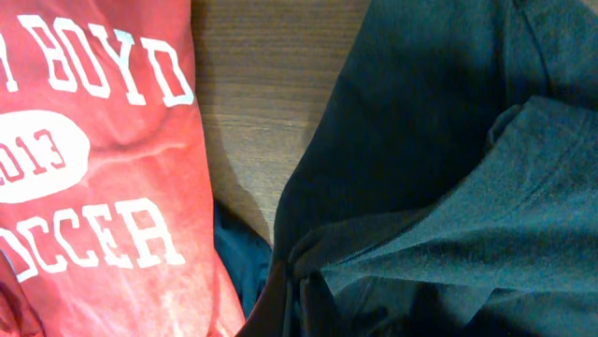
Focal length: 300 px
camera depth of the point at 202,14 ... 17.7 centimetres
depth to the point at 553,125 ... 14.6 centimetres
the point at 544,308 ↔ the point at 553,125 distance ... 11.7 centimetres
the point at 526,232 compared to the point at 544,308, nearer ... the point at 526,232
